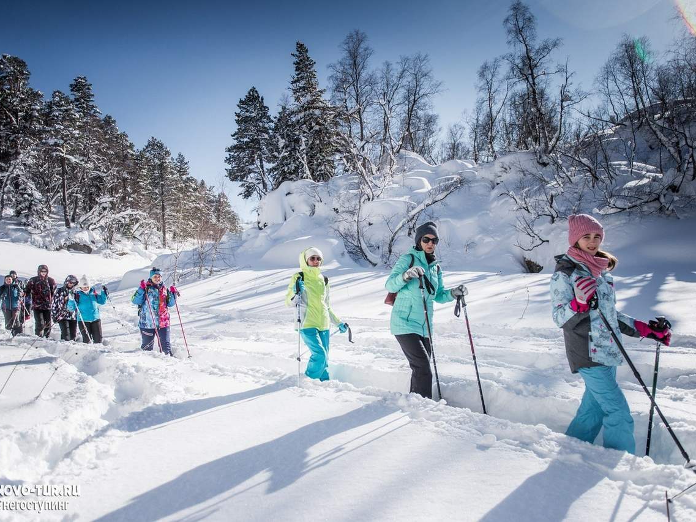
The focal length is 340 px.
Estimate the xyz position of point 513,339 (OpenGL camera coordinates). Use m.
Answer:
(3.05, -1.46, -6.40)

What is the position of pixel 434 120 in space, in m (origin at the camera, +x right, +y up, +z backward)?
(9.09, 14.85, -36.38)

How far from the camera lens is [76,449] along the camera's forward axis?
8.15 feet

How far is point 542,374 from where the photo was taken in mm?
4722

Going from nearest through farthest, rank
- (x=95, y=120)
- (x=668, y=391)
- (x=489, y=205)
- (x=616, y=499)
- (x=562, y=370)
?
(x=616, y=499) < (x=668, y=391) < (x=562, y=370) < (x=489, y=205) < (x=95, y=120)

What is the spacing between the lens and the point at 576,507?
1.98m

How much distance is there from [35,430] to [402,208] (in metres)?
19.4

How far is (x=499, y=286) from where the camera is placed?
10.4m

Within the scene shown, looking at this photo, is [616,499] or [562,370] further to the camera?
[562,370]

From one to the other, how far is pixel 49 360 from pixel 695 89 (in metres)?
26.9

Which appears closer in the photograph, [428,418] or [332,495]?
[332,495]

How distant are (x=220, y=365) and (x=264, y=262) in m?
16.3

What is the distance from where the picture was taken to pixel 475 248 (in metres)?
17.9

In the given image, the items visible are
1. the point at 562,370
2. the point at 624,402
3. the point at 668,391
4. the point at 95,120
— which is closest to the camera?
the point at 624,402

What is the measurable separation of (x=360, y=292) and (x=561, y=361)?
23.0ft

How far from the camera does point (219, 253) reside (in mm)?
20804

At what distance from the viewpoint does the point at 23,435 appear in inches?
99.6

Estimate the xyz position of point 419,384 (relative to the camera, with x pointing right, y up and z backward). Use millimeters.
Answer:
(781, -1362, -3803)

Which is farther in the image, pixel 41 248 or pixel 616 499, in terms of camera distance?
pixel 41 248

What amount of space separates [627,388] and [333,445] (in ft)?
12.3

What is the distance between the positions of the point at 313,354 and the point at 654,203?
17167mm

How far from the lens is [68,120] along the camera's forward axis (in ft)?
100

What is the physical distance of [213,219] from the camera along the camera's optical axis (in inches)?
1017
